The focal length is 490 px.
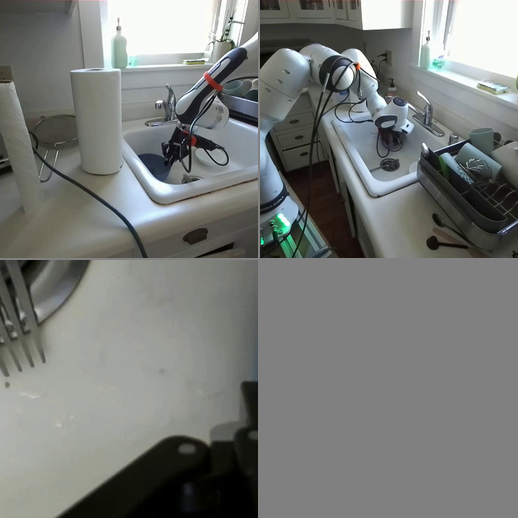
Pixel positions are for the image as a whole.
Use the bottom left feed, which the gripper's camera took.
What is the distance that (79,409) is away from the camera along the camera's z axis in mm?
220

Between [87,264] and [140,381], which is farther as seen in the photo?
[140,381]

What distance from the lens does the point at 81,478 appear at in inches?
9.17

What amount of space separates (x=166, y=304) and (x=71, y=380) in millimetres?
52

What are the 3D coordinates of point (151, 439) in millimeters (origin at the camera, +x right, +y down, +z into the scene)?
(11, 24, 235)

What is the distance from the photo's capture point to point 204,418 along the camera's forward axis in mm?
238

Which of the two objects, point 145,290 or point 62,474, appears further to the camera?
point 62,474

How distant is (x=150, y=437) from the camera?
0.769 ft

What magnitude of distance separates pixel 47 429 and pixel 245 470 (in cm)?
13.0

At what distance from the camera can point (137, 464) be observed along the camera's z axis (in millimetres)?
116

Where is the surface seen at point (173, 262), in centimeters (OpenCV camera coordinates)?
(1.9, -5.3, 20.1)

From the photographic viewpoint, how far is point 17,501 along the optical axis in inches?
9.01

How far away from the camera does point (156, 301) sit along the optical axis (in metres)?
0.207

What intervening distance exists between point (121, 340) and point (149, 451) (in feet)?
0.319

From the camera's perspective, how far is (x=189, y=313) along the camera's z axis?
0.213 meters

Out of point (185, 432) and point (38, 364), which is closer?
point (38, 364)

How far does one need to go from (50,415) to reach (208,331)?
3.10 inches

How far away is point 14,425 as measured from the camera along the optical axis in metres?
0.216

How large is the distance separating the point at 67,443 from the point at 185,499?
0.377 ft

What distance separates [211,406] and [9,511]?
103 mm

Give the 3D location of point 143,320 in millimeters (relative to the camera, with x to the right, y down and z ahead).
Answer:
(7, -30, 209)
